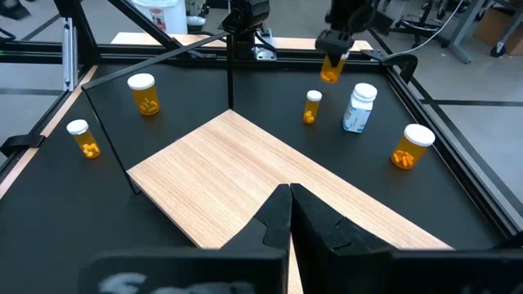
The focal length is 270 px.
For someone standing across from the camera and looking straight back at it, is the small amber bottle at (77, 126) to the right or left of the newly placed bottle at (358, 110)?
Answer: right
In image coordinates where x increases rightward, what sign, positive or negative, does the horizontal displacement from the newly placed bottle at (358, 110) to the small amber bottle at (77, 126) have?
Answer: negative
